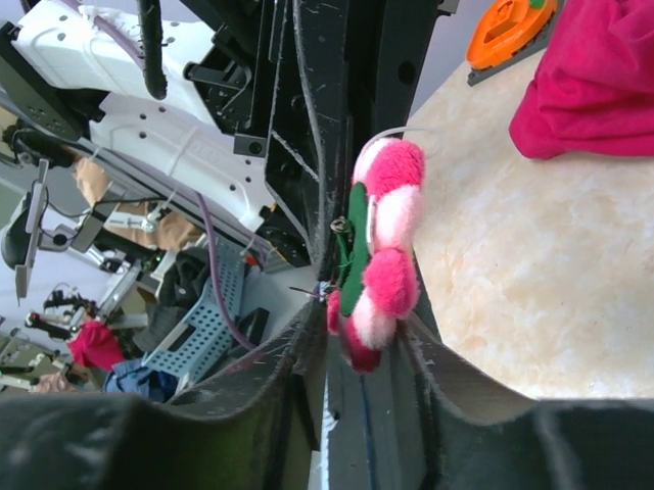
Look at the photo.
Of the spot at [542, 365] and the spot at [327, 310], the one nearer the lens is the spot at [327, 310].
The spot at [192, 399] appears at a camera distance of 0.070 meters.
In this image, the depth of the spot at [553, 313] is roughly 0.311 meters.
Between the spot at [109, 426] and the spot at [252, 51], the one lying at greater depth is the spot at [252, 51].
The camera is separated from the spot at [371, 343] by 0.113 meters.
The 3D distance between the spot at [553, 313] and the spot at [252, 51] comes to 0.273 meters.
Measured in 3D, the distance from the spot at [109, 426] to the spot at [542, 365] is 0.320 meters.
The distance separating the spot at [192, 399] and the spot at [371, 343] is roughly 0.054 meters.
